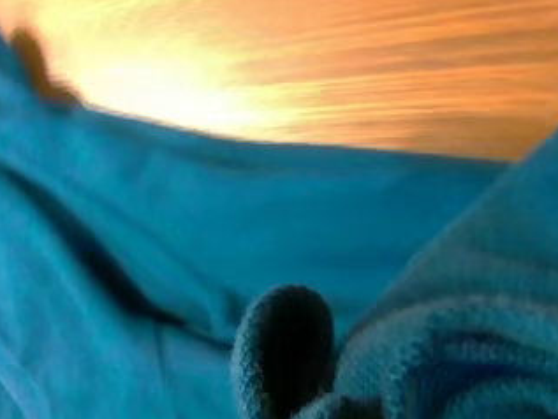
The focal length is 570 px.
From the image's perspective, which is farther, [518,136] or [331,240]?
[331,240]

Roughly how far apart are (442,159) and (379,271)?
0.055 m

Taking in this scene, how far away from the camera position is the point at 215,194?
0.930ft

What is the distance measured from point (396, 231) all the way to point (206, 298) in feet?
0.328

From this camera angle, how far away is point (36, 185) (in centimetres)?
34.1

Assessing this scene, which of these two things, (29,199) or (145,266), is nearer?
(145,266)

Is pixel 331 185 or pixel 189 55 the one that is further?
pixel 189 55

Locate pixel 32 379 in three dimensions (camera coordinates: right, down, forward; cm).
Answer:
(-13.6, 9.4, 32.2)

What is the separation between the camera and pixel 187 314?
28.7cm

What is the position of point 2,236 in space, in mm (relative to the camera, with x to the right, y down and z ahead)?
(-159, 16, 340)

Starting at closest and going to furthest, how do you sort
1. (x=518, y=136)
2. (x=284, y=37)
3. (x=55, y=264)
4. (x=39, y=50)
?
1. (x=518, y=136)
2. (x=284, y=37)
3. (x=55, y=264)
4. (x=39, y=50)

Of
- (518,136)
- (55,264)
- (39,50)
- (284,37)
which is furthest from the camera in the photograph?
(39,50)

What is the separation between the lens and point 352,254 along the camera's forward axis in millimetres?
251

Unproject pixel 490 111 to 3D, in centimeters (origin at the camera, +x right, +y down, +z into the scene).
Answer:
(8.8, -4.1, 23.5)

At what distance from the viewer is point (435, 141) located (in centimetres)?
24.4

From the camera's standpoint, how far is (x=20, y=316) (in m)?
0.331

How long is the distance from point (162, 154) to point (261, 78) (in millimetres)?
65

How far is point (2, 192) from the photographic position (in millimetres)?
344

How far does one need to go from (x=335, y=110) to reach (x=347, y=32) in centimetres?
3.7

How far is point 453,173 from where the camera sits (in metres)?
0.236

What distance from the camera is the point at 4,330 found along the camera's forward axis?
33.6 cm

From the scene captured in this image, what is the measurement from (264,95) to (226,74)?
0.027 m

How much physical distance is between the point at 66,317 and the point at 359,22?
0.710 feet
